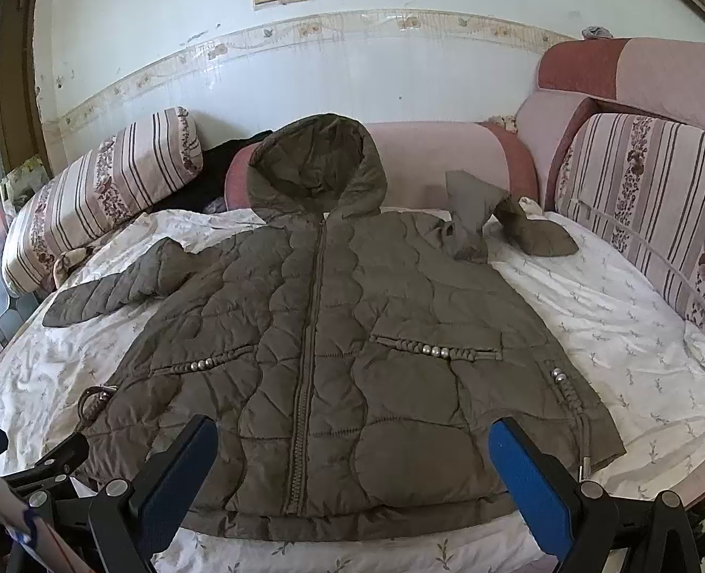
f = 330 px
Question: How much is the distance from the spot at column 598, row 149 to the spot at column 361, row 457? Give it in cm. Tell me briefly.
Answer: About 78.5 centimetres, straight-line.

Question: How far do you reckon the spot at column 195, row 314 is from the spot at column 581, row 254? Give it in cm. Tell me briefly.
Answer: My estimate is 70.6 centimetres.

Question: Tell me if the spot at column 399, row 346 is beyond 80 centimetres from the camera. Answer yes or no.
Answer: No.

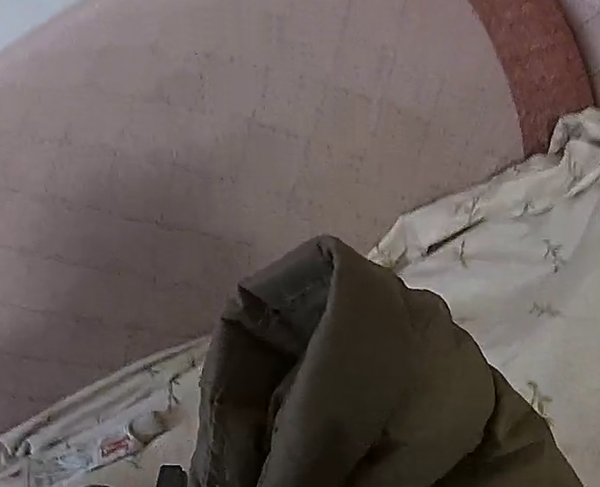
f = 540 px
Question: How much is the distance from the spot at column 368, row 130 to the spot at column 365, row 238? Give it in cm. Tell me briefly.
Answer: About 6.9 centimetres, straight-line.

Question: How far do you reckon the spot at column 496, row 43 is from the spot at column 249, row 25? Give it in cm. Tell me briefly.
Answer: My estimate is 16.6 centimetres.

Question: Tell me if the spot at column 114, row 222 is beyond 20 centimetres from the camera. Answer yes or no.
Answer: Yes.

